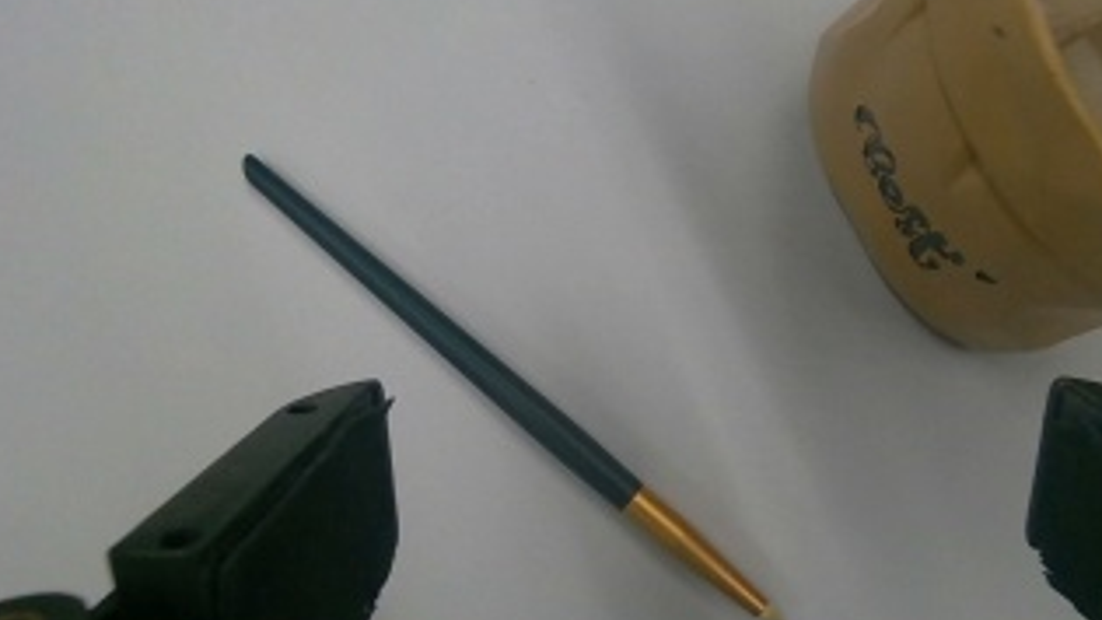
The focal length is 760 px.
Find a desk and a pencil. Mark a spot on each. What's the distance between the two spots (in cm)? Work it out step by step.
Desk: pixel (117, 138), depth ≈ 16.6 cm
Pencil: pixel (502, 387), depth ≈ 15.8 cm
Gap across the image ≈ 10.2 cm
Depth gap = 16.6 - 15.8 = 0.8 cm
Straight-line distance = √(gap across the image² + depth gap²) = √(10.2² + 0.8²) = 10.2 cm
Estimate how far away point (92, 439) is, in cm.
16.1
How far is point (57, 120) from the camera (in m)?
0.166
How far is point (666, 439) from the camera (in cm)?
16.5
